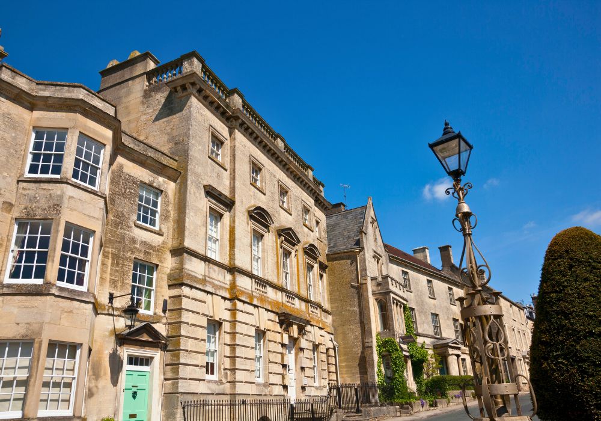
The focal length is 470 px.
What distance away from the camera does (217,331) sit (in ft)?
63.1

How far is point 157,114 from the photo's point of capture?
2102 cm

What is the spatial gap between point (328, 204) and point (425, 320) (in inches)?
597

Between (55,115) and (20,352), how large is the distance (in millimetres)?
7238

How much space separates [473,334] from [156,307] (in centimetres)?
1272

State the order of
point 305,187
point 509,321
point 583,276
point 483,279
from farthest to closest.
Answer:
point 509,321
point 305,187
point 583,276
point 483,279

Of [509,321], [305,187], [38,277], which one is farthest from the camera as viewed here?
[509,321]

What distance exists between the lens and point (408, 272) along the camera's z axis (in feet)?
137

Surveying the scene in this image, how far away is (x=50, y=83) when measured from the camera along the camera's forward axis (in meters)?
15.1

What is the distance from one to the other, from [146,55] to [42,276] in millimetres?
13215

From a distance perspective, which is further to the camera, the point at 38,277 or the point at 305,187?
the point at 305,187

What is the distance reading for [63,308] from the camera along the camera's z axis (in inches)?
520

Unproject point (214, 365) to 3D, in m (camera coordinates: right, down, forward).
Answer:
(-3.36, 6.10, 18.53)

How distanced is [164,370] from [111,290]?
11.2ft

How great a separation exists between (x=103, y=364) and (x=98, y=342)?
2.20 ft

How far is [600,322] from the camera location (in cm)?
859

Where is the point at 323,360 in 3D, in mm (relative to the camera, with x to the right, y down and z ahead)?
(1319, 8776, 27641)

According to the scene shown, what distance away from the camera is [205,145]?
20.6 meters

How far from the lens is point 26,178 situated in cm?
1405

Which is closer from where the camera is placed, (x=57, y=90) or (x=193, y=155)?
(x=57, y=90)

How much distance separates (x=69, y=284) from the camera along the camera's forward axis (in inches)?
543

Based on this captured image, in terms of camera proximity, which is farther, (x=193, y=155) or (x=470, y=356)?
(x=193, y=155)

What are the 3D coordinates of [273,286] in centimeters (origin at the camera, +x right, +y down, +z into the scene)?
(-134, 373, 2316)
